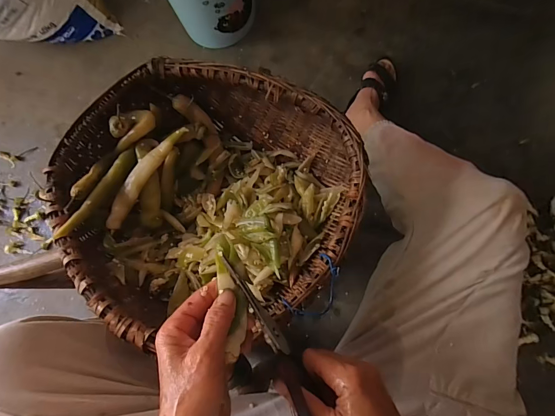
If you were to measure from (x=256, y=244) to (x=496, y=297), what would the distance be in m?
0.295

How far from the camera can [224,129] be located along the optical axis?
1.694 feet

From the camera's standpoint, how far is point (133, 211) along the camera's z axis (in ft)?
1.521

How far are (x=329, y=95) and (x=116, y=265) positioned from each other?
678 mm

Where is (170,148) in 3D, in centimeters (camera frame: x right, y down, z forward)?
(-14.0, -7.7, 43.3)

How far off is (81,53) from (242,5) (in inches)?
19.35

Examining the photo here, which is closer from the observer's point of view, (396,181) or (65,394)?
(65,394)

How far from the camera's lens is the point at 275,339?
1.005 feet

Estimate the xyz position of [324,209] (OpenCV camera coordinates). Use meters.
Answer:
(0.058, 0.002, 0.439)

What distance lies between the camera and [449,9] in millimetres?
874

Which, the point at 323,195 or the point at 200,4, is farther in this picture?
the point at 200,4

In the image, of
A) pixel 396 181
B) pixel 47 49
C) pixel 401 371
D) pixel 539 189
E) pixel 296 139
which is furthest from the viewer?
pixel 47 49

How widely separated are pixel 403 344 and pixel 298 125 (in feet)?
1.022

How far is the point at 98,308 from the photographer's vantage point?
359 millimetres

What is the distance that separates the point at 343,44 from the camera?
89.8 centimetres

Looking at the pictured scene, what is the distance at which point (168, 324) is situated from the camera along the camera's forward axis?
0.279 metres

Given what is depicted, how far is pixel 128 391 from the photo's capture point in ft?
1.141

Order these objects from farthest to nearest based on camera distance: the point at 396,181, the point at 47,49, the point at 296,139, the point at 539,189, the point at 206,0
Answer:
1. the point at 47,49
2. the point at 539,189
3. the point at 206,0
4. the point at 396,181
5. the point at 296,139

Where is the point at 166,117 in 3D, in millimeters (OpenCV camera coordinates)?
(-163, -133, 487)

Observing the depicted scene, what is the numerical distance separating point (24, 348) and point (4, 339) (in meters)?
0.020

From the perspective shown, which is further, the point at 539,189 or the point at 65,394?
the point at 539,189

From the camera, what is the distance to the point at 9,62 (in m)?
0.934

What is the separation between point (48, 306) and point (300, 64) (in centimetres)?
90.7
